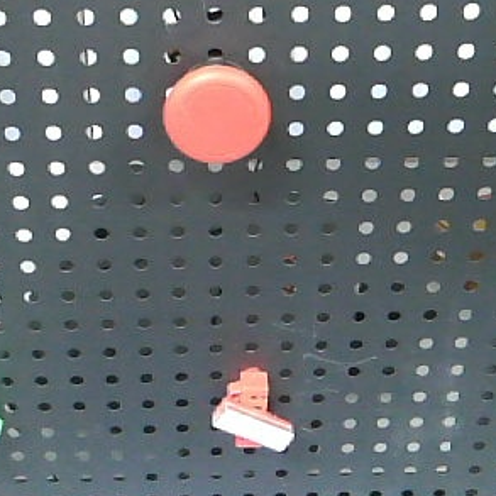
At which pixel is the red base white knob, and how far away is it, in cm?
(248, 396), 37.5 cm
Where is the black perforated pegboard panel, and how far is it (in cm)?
(87, 132), 32.5 cm
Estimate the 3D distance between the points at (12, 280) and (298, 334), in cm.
12.8
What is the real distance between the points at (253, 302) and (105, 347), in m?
0.069
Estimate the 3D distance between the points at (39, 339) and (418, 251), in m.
0.170
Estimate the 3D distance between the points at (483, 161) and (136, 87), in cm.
14.3
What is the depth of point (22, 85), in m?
0.315
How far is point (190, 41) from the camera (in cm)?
31.0
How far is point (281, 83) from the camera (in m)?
0.319
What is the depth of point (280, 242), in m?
0.350
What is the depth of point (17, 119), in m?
0.321
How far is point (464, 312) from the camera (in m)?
0.371
